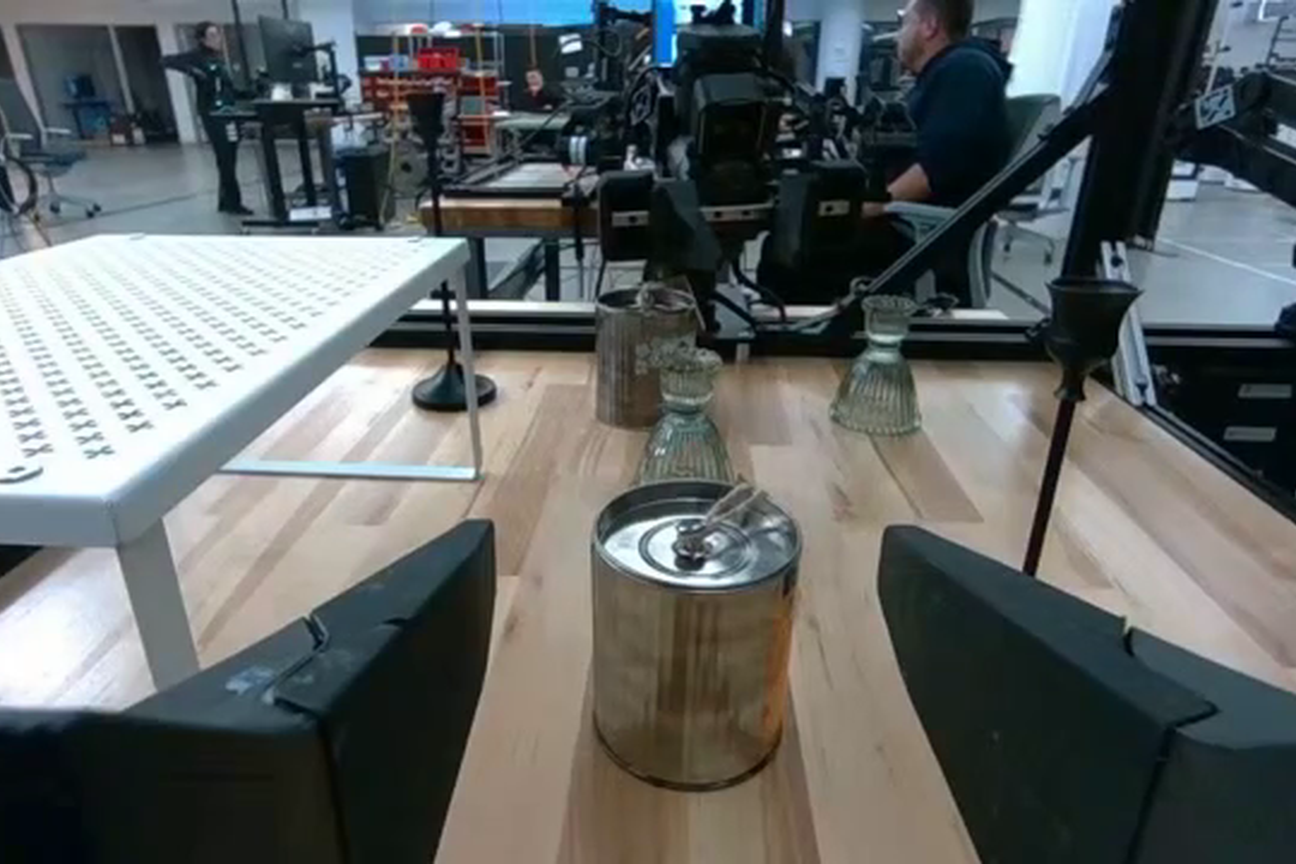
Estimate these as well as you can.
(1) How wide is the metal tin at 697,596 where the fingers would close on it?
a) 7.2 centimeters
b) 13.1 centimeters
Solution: a
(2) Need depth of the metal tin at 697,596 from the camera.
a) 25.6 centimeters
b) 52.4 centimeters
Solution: a
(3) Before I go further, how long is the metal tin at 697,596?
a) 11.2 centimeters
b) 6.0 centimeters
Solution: a
